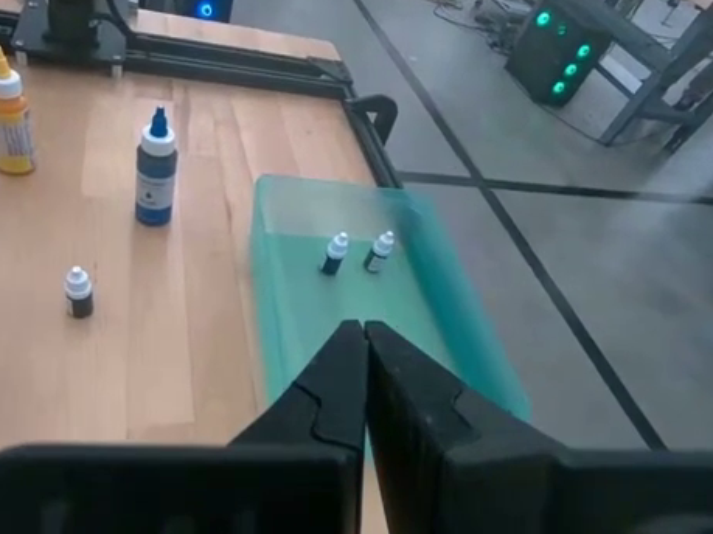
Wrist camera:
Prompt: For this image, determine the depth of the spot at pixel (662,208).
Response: approximately 9.8 feet

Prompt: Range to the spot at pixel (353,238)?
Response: approximately 1.8 feet

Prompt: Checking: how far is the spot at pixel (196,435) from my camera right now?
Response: approximately 1.1 feet

